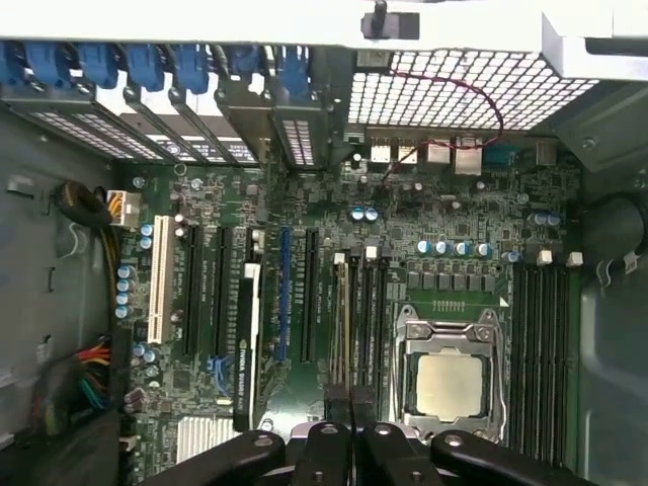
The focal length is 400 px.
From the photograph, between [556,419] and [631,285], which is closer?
[631,285]

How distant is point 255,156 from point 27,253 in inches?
5.26

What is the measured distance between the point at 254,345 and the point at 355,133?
14.4 cm

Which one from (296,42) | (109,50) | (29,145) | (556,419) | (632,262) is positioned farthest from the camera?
(556,419)

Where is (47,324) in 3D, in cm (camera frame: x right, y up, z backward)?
(-15.4, -4.2, -22.2)

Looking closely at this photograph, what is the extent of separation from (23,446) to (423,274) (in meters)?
0.243

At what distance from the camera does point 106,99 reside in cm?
17.8

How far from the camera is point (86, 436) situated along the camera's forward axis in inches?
8.67

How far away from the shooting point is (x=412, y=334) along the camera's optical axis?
272 mm

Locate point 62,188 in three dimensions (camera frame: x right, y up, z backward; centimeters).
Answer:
(-14.5, 3.4, -22.2)

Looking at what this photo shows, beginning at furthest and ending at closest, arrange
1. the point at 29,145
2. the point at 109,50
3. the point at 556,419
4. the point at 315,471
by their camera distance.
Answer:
the point at 556,419
the point at 29,145
the point at 109,50
the point at 315,471

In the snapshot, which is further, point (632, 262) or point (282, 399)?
point (282, 399)

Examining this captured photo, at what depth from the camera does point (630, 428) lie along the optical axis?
22.8 cm

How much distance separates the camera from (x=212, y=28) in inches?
5.20

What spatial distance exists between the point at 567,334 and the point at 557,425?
0.062 meters

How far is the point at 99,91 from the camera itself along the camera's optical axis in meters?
0.175

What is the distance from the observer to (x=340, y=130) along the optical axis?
0.839 feet

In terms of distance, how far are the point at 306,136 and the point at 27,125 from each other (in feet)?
0.461

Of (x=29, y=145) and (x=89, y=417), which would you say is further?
(x=89, y=417)

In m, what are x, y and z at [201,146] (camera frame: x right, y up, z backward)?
(-0.072, 0.062, -0.241)

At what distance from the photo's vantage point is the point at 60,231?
228 millimetres

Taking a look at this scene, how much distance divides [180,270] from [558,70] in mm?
243

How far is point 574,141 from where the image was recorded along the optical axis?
224 mm
